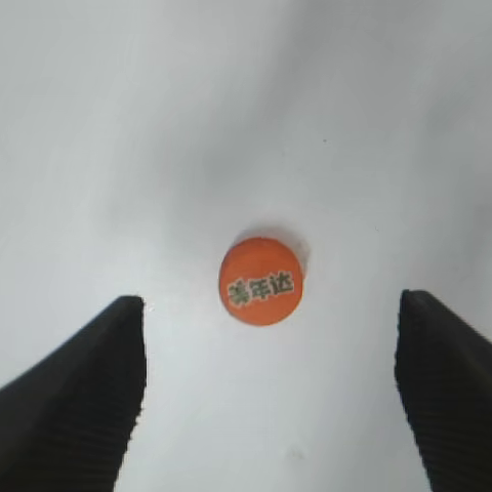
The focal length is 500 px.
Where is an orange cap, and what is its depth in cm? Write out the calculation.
Position in the image: (260, 281)
Edge pixels: (261, 238), (261, 325)
Span in pixels = 325 − 238 = 87 px
Actual span ≈ 2.8 cm
Depth = focal length × actual span / span in pixels = 500 × 2.8 / 87 = 16.1 cm
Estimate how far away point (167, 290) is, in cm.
17.7
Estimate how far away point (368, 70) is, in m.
0.156
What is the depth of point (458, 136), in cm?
16.3
